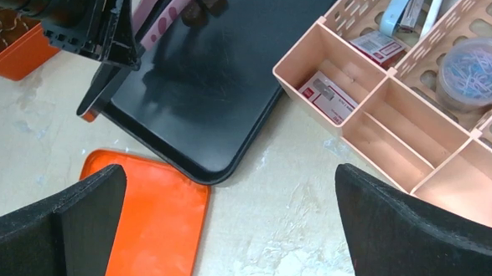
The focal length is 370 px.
- Judging by the photo, is the orange lid at <153, 255> left of the gripper fingertips or right of them?
Options: right | left
- left
- Toward the orange lid at <153, 255>, does the black tray at <193, 103> need to move up or down in the image?
Options: up | down
- down
- keeping the gripper still, which horizontal direction in the frame should the black tray at <193, 103> go to line up with it?
Options: right | left
- right
